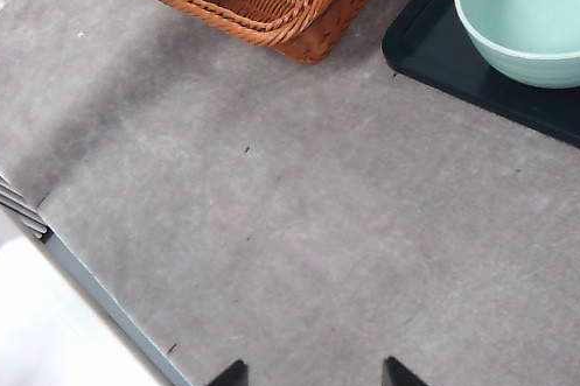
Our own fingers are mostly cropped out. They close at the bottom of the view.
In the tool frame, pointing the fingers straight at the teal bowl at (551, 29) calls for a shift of 0.150 meters to the right and 0.081 meters up.
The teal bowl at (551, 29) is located 0.308 meters from the end effector's fingertips.
